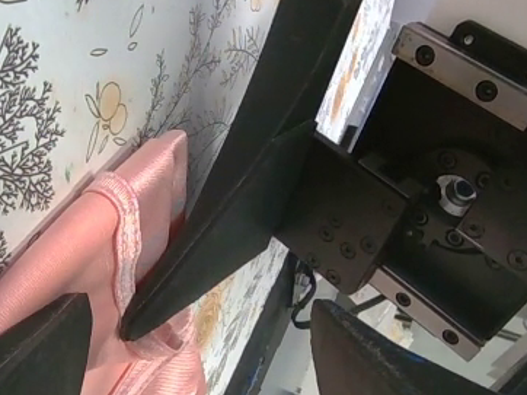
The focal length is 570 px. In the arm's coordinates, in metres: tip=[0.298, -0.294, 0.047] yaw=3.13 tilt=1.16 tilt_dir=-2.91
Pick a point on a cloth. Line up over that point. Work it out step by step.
Cloth: at (143, 391)
Going straight down, the gripper lands at: (114, 282)
Offset right in the picture ≈ 0.013 m
Offset up in the picture ≈ -0.063 m
Picture right, in the arm's axes = (cos(yaw), sin(yaw)) = (cos(3.13), sin(3.13)) = (-1.000, 0.012)
Picture up, in the arm's axes = (-sin(yaw), cos(yaw)) = (-0.012, -1.000)
Move = offset right × picture right + offset up × picture up = 0.013 × (-1.000, 0.012) + (-0.063) × (-0.012, -1.000) = (-0.012, 0.063) m
Goal = tip + move = (0.298, -0.294) + (-0.012, 0.063) = (0.286, -0.231) m
Distance to move = √((-0.012)² + 0.063²) = 0.064 m
Lined up to begin with (within 0.02 m)? 0.064 ≥ 0.02, so no
